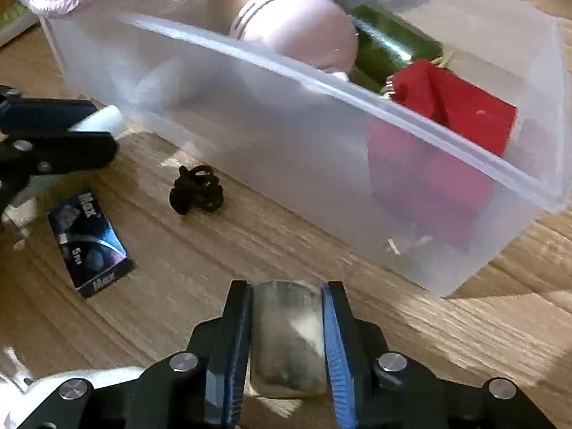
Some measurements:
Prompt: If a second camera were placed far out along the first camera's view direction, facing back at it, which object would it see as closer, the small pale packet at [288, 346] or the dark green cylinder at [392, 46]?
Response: The dark green cylinder

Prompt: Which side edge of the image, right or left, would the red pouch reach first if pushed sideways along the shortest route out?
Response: Right

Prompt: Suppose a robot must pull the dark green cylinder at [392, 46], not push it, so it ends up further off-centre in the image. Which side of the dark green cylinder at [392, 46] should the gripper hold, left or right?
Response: Right

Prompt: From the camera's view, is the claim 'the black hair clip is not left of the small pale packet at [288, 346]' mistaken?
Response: Yes

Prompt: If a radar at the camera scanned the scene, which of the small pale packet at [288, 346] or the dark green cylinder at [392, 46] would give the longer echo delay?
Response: The dark green cylinder

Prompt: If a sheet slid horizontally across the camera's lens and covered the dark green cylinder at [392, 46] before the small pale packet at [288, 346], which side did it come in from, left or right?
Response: Right

